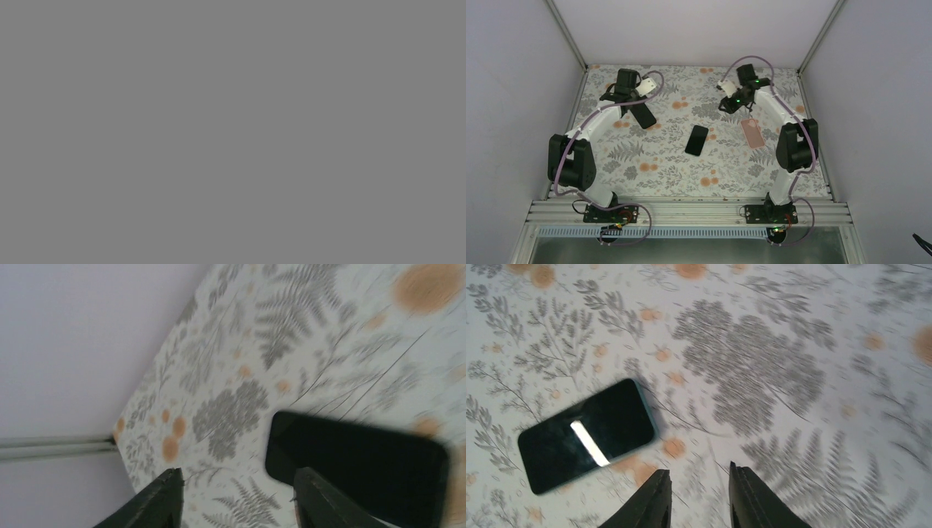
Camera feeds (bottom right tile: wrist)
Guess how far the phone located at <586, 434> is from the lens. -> 0.233 meters
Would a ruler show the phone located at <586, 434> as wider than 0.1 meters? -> No
